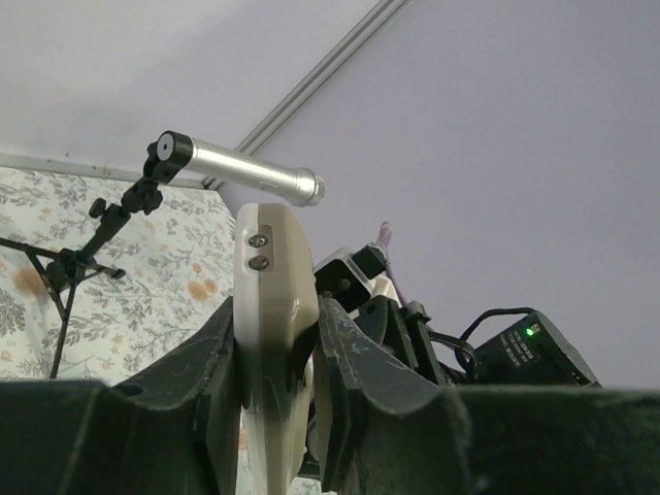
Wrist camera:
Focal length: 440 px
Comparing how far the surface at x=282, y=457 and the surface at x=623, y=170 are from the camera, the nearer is the surface at x=282, y=457.
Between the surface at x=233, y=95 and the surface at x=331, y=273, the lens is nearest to the surface at x=331, y=273.
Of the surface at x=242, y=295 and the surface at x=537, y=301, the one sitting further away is the surface at x=537, y=301.
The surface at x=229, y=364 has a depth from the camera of 97 mm.
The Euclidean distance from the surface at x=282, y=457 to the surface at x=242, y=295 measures 49 mm.
